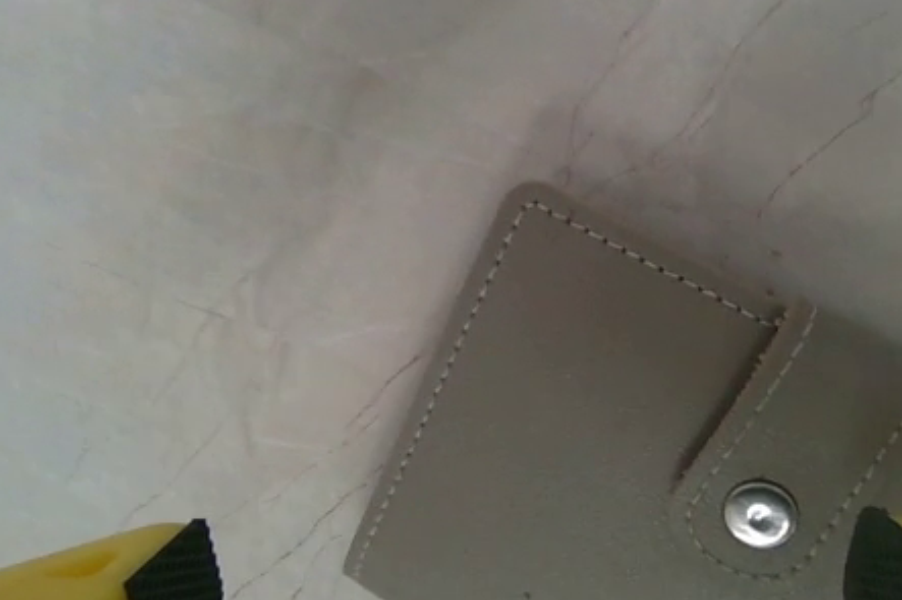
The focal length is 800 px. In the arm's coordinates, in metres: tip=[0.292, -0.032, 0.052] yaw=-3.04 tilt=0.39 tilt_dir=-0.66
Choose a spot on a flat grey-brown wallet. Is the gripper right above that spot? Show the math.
Flat grey-brown wallet: at (672, 523)
Spot straight below the gripper: (591, 451)
Offset right in the image: about 0.012 m
Offset up in the image: about -0.010 m
Image right, in the arm's axes = (cos(yaw), sin(yaw)) = (cos(-3.04), sin(-3.04)) = (-0.995, -0.101)
Image up, in the arm's axes = (-sin(yaw), cos(yaw)) = (0.101, -0.995)
Move = offset right * image right + offset up * image up = 0.012 * (-0.995, -0.101) + (-0.010) * (0.101, -0.995) = (-0.013, 0.009) m
Goal = tip + move = (0.292, -0.032) + (-0.013, 0.009) = (0.279, -0.023) m
Distance to move = sqrt((-0.013)^2 + 0.009^2) = 0.016 m
Lined up (within 0.02 m)? 0.016 < 0.02, so yes
